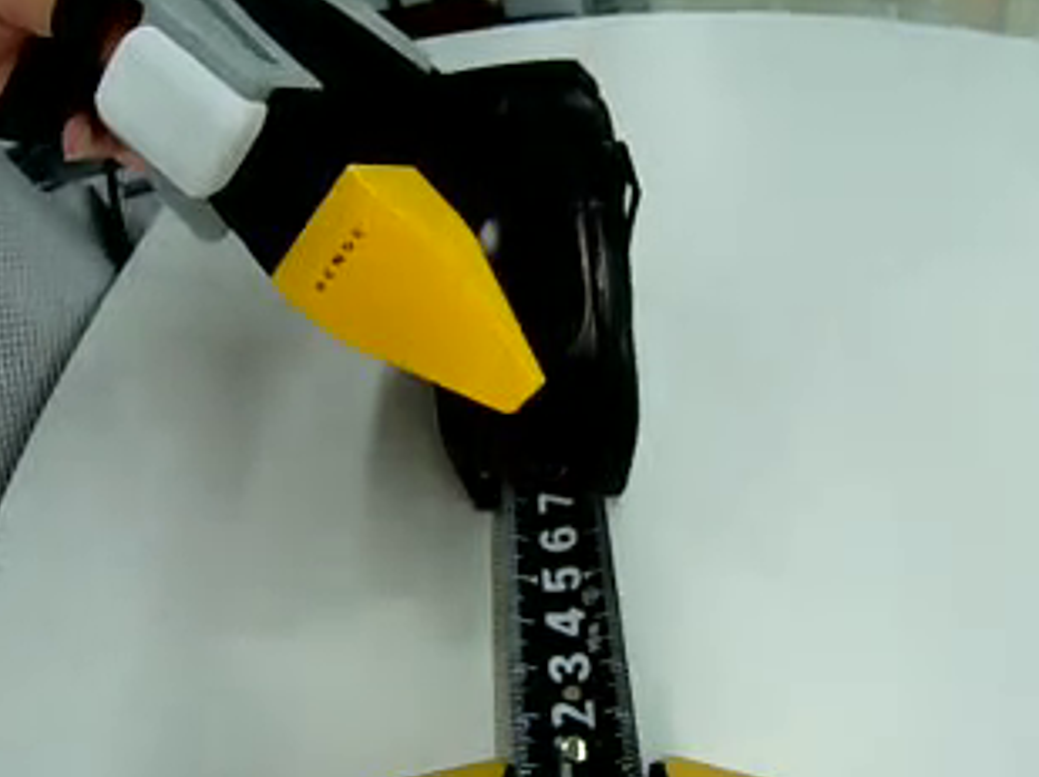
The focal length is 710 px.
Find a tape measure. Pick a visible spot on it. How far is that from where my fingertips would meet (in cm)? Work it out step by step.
Where the fingertips would meet: pixel (604, 731), depth ≈ 12.5 cm
Tape measure: pixel (569, 745), depth ≈ 11.2 cm
Ahead = object depth - fingertip depth = 11.2 - 12.5 = -1.3 cm
Right of the fingertips ≈ -0.6 cm
Down from the fingertips ≈ -0.4 cm
Total distance = sqrt(ahead^2 + right^2 + down^2) = sqrt((-1.3)^2 + (-0.6)^2 + (-0.4)^2) = 1.5 cm
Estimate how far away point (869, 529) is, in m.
0.16
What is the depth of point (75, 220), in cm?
26.1
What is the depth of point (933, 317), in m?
0.21
